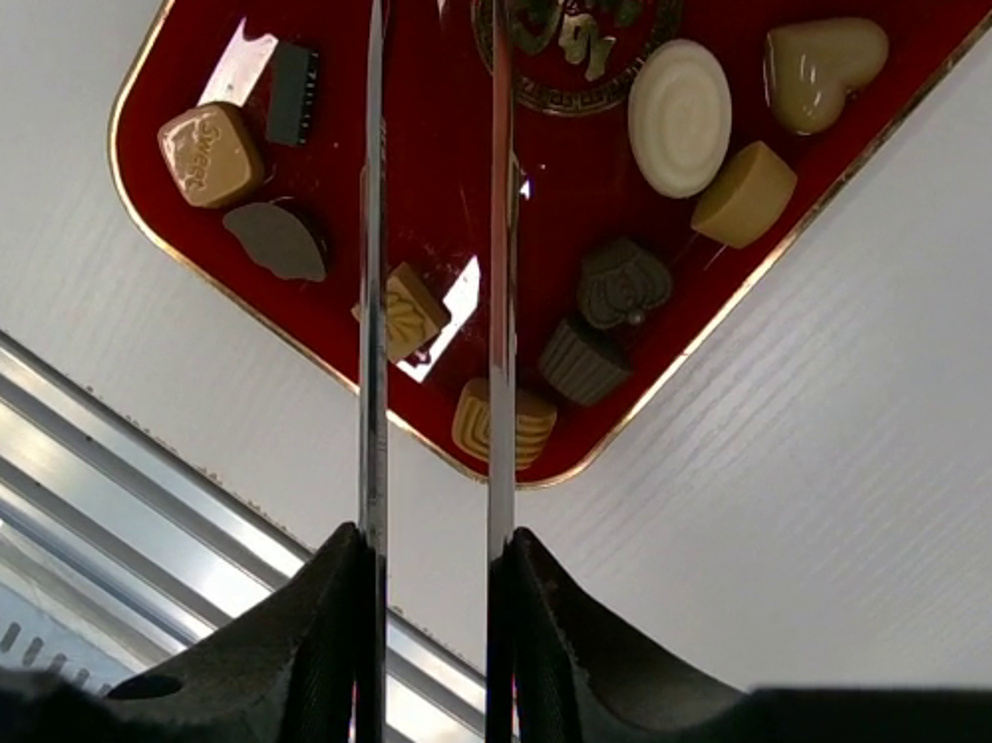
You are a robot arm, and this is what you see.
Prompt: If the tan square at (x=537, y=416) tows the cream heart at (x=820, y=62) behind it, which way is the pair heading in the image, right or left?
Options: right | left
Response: left

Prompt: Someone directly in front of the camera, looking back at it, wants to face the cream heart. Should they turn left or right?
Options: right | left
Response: left

